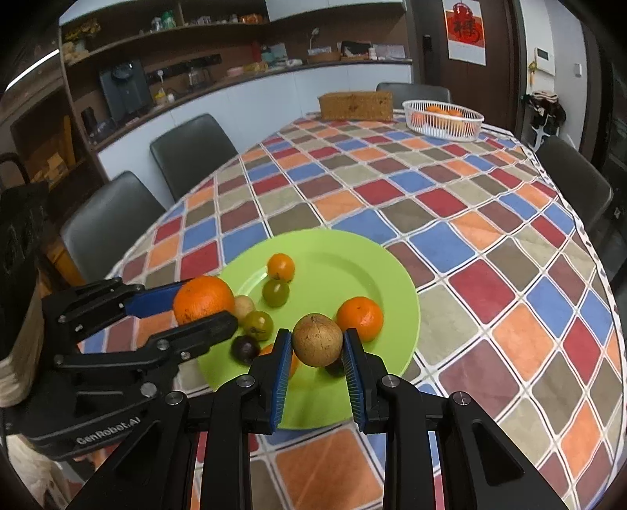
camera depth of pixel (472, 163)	17 in
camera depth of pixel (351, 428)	6 in
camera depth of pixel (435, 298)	9 in
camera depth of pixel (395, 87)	33 in
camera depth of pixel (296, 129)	28 in
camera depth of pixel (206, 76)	42 in
